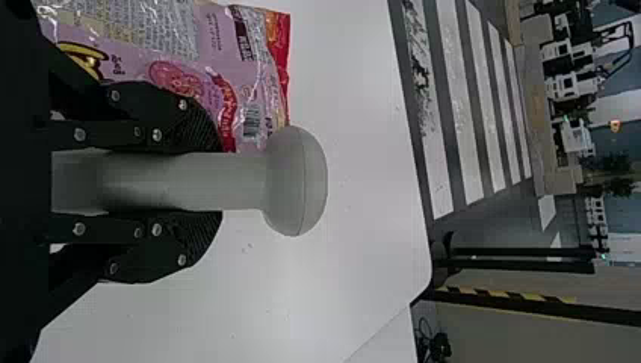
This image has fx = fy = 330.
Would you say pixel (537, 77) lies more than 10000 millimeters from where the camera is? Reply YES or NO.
NO.
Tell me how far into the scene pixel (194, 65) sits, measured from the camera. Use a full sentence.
The camera sees pixel (194, 65) at a depth of 24.4 centimeters.
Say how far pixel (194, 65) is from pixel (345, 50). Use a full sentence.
The actual distance between pixel (194, 65) and pixel (345, 50) is close to 28.6 centimeters.
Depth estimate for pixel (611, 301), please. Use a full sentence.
The camera sees pixel (611, 301) at a depth of 181.4 centimeters.
